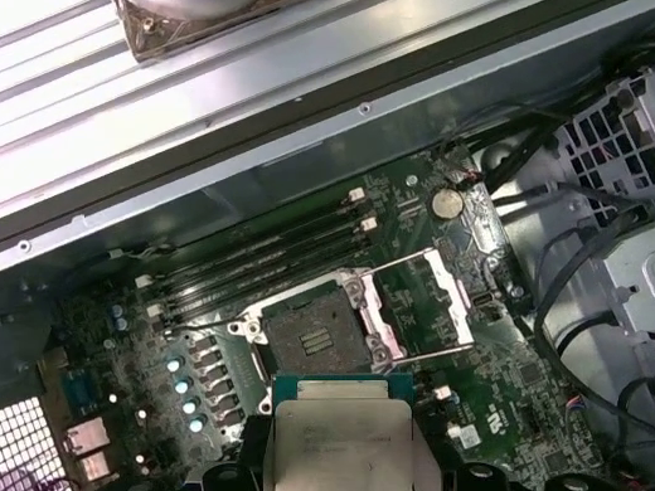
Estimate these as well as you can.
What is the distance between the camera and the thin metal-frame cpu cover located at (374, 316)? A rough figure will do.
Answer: Its depth is about 32 centimetres.
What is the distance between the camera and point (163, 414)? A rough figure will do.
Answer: Its depth is about 32 centimetres.
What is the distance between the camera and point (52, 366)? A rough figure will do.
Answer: Its depth is about 30 centimetres.
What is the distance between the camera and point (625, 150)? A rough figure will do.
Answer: Its depth is about 29 centimetres.
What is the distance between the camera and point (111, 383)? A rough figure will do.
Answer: Its depth is about 32 centimetres.
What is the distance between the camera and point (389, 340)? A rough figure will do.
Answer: Its depth is about 32 centimetres.
